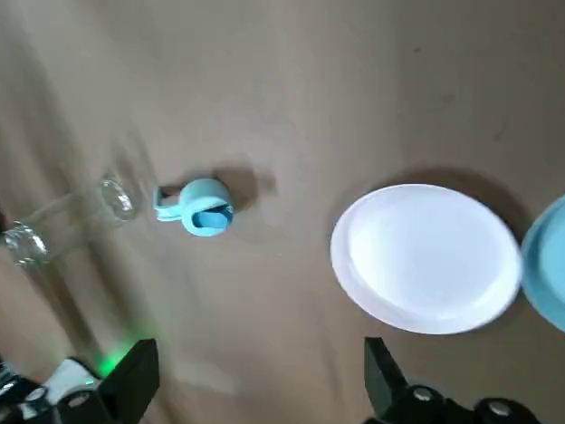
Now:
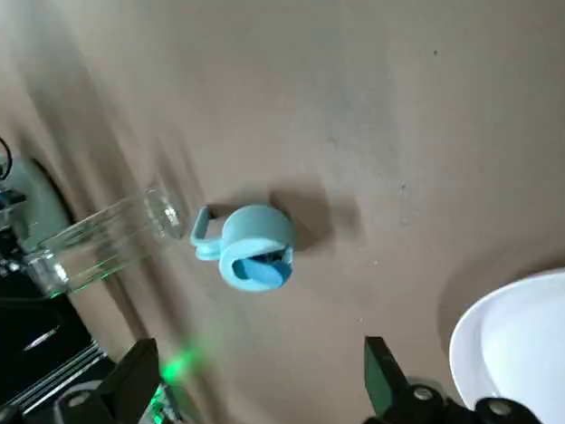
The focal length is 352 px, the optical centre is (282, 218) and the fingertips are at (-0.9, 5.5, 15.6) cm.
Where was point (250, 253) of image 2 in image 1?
[204, 207]
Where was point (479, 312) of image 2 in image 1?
[347, 217]
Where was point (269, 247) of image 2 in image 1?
[217, 202]
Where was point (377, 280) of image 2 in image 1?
[288, 222]
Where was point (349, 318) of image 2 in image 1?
[272, 253]
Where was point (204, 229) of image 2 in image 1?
[160, 203]
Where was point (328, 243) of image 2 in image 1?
[255, 203]
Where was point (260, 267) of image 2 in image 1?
[212, 215]
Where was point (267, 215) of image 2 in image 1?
[213, 183]
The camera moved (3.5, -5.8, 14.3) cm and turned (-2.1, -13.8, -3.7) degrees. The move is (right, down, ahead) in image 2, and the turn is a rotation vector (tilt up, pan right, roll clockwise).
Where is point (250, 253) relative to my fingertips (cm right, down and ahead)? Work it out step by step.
Match in image 1: (204, 207)
Lens distortion: small
With the camera's turn undone = (204, 207) rotated by (2.1, 13.8, 3.7) degrees = (291, 192)
Parallax in y = 192 - 253 = -61 px
Pixels from centre = 192 - 218 = -26 px
Depth = (focal length × move down - pixels from centre × move ahead) / parallax = (352 × (-5.8) - (-26) × 14.3) / (-61) = (-2041.6 - (-371.8)) / (-61) = -1669.8 / (-61) = 27.4 cm
Right of the camera = (x - centre x) × depth / focal length = (250 - 282) × 27.4 / 352 = -2.5 cm
Down from the camera = (y - centre y) × depth / focal length = (253 - 218) × 27.4 / 352 = 2.7 cm
From the fingertips = (right, down, depth) - fingertips = (-2.5, 2.7, 27.4) - (-0.9, 5.5, 15.6) = (-1.6, -2.8, 11.8) cm
Would closing now pinch that exact spot? no
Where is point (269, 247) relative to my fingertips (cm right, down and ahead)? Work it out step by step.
Match in image 1: (217, 202)
Lens distortion: small
With the camera's turn undone = (217, 202) rotated by (2.1, 13.8, 3.7) degrees = (304, 188)
Parallax in y = 188 - 247 = -59 px
Pixels from centre = 188 - 218 = -30 px
Depth = (focal length × move down - pixels from centre × move ahead) / parallax = (352 × (-5.8) - (-30) × 14.3) / (-59) = (-2041.6 - (-429)) / (-59) = -1612.6 / (-59) = 27.3 cm
Right of the camera = (x - centre x) × depth / focal length = (269 - 282) × 27.3 / 352 = -1.0 cm
Down from the camera = (y - centre y) × depth / focal length = (247 - 218) × 27.3 / 352 = 2.2 cm
From the fingertips = (right, down, depth) - fingertips = (-1.0, 2.2, 27.3) - (-0.9, 5.5, 15.6) = (-0.1, -3.3, 11.7) cm
Would closing now pinch that exact spot? no
